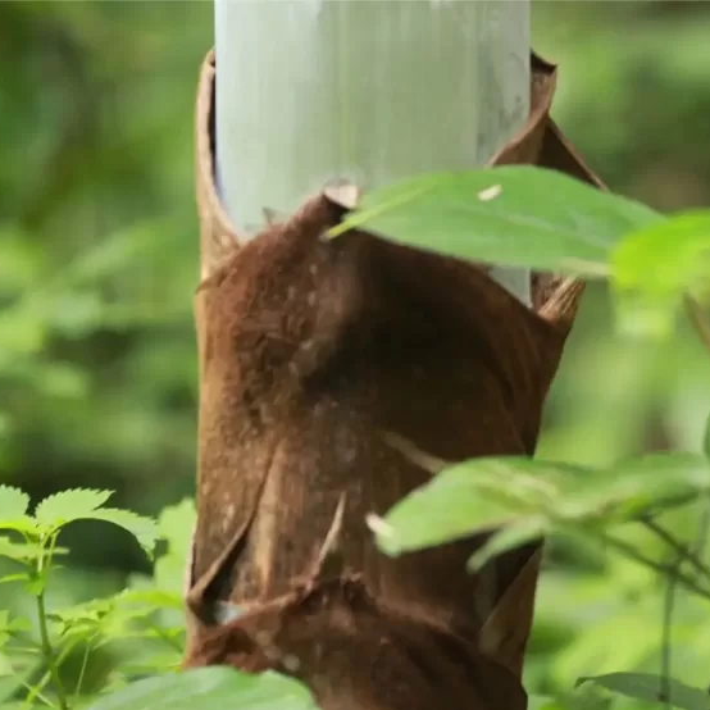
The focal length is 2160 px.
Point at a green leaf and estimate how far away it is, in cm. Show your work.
Pixel: (503, 218)
Edges: (330, 231), (660, 218)
Span in the image = √((660 − 330)² + (231 − 218)²) = 330 px
Real span ≈ 10.5 cm
Depth = focal length × real span / span in the image = 2160 × 10.5 / 330 = 68.7 cm
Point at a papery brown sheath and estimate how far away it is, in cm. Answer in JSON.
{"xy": [341, 454], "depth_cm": 76.4}
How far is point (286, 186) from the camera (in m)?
0.775
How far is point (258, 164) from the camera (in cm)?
78.2
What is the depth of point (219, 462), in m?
0.792
